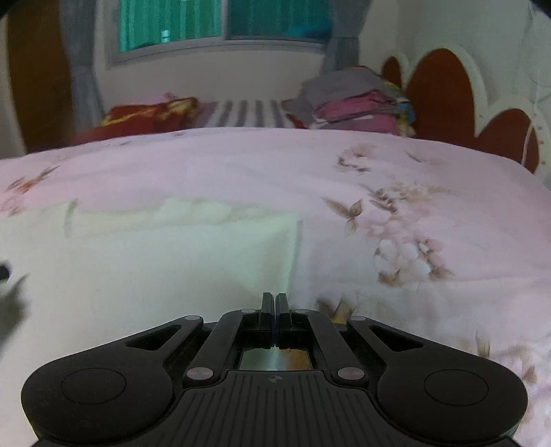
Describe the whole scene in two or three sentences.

A bed with a pink floral sheet fills most of the view, with a plain pale cloth spread over part of it and a black gripper at the bottom edge. Behind it are a scalloped headboard on the right and a pile of assorted fabrics near the far edge. A curtained window is set in the pale wall at the back.

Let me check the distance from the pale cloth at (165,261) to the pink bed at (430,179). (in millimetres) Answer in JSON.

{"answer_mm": 355}

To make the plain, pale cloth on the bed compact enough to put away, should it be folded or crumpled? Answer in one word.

Folded

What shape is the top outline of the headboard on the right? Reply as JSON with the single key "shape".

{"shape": "scalloped"}

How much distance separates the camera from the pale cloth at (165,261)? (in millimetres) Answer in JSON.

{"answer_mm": 190}

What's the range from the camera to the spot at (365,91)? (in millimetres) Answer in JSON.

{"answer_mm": 1033}

